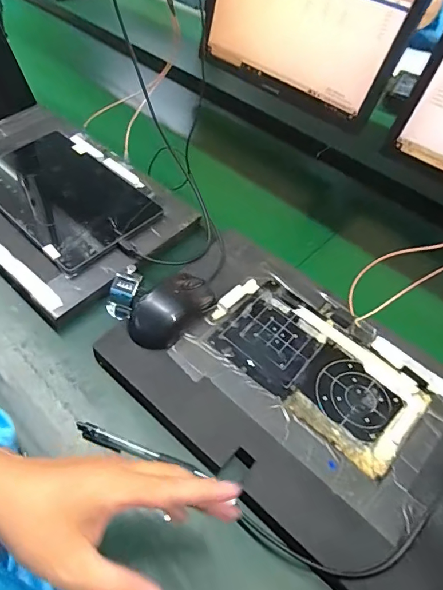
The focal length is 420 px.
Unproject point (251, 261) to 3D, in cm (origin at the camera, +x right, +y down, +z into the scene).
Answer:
(3.0, -4.6, 55.6)

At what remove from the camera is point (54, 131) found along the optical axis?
24.76 inches

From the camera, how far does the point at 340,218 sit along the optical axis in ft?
2.832

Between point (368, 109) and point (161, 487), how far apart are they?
0.692 meters

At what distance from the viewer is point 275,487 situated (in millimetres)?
408

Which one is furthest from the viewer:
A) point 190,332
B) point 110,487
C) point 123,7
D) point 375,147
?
point 123,7

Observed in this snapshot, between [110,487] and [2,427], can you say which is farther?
[2,427]

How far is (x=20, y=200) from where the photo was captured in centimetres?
52.2

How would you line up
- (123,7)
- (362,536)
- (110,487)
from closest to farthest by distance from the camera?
(110,487)
(362,536)
(123,7)

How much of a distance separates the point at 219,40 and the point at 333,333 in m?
0.624

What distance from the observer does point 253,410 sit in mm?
444

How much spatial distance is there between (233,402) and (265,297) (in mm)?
144

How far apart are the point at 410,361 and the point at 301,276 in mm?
154

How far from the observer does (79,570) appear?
248 mm

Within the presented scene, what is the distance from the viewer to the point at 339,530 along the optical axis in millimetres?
397

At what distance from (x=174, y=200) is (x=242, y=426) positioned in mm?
329

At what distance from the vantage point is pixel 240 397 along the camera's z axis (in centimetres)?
45.0

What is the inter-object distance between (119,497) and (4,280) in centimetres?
34.9

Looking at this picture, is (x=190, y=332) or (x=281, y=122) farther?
(x=281, y=122)

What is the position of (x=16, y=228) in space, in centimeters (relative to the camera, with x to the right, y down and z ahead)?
(-27.4, -8.9, 51.3)

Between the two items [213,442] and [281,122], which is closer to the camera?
[213,442]

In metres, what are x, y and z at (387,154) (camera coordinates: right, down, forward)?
(0.261, -0.236, 0.746)

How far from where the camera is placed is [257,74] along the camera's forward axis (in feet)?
2.668
